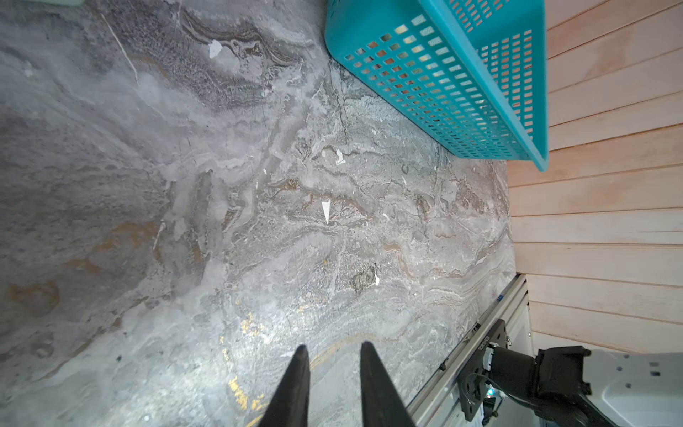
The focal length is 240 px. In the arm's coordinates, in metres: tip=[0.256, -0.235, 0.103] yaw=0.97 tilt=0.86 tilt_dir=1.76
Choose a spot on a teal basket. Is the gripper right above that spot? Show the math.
Teal basket: at (451, 58)
Going straight down, the gripper lands at: (247, 311)
Gap right in the picture ≈ 0.112 m
Gap up in the picture ≈ 0.171 m
Picture right, in the arm's axes = (cos(yaw), sin(yaw)) = (cos(0.97), sin(0.97)) = (0.565, 0.825)
Picture up, in the arm's axes = (-sin(yaw), cos(yaw)) = (-0.825, 0.565)
Move = gap right × picture right + gap up × picture up = 0.112 × (0.565, 0.825) + 0.171 × (-0.825, 0.565) = (-0.078, 0.189) m
Target = tip + move = (0.256, -0.235) + (-0.078, 0.189) = (0.178, -0.046) m
Length of the move = √((-0.078)² + 0.189²) = 0.204 m
Lined up (within 0.02 m)? 0.204 ≥ 0.02, so no
